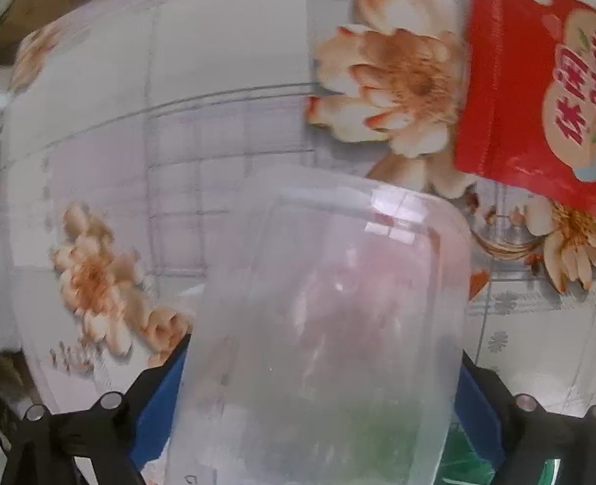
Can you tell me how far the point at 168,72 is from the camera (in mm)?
148

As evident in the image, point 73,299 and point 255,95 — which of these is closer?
point 255,95

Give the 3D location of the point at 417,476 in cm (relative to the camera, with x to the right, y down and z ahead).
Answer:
(3.7, 7.4, 7.0)

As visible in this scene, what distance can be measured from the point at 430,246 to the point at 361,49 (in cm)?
10.6

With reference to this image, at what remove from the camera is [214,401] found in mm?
81

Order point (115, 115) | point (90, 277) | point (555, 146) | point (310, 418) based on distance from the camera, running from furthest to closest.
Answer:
point (90, 277)
point (115, 115)
point (555, 146)
point (310, 418)

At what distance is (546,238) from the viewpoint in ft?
0.42

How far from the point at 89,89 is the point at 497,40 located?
25.7 cm

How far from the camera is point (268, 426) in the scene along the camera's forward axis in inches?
3.13

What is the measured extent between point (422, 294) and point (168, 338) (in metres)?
0.15

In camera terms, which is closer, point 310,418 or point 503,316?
point 310,418

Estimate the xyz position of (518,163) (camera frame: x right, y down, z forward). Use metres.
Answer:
(0.113, -0.043, 0.124)

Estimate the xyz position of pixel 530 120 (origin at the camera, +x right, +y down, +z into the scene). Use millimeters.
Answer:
(121, -67, 117)

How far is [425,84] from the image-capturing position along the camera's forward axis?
0.13m

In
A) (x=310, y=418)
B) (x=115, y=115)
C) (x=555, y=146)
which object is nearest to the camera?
(x=310, y=418)

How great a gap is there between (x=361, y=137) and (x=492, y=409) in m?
0.12

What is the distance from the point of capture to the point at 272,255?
0.10 m

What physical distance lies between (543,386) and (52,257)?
0.38 metres

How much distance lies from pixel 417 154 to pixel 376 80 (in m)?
0.04

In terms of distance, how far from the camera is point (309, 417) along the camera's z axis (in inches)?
3.19

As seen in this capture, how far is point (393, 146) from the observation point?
0.448 feet

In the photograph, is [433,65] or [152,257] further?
[152,257]

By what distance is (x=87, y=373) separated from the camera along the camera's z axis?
0.20 metres
